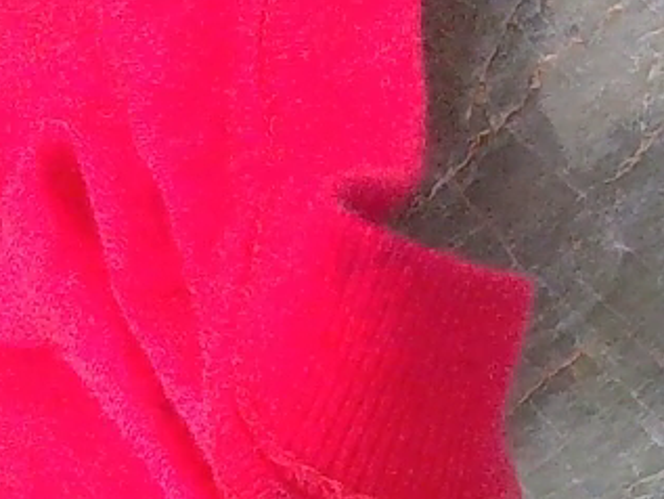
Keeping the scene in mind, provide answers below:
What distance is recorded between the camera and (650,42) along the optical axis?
0.16 meters

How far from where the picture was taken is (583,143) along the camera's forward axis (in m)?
0.17

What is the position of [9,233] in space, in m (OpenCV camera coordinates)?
(-0.072, -0.003, 0.193)

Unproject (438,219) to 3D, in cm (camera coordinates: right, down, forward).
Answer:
(2.4, -0.7, 18.1)

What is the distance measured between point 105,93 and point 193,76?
27mm

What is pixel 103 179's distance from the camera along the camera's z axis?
0.19 metres

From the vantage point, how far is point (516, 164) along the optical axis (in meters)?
0.17

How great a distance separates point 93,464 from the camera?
198 millimetres

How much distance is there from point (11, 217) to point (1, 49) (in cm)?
4.0

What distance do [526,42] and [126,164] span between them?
9.1cm

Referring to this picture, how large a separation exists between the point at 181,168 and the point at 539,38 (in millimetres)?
79

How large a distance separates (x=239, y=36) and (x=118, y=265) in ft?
0.18

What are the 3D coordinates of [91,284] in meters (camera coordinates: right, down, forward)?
(-0.054, 0.008, 0.192)

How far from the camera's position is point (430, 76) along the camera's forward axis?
17.9 centimetres

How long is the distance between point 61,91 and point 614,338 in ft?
0.45

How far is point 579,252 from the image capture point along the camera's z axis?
17.1 cm

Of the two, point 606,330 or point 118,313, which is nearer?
point 606,330

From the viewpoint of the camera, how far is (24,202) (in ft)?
0.63

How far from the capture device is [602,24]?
0.17 m
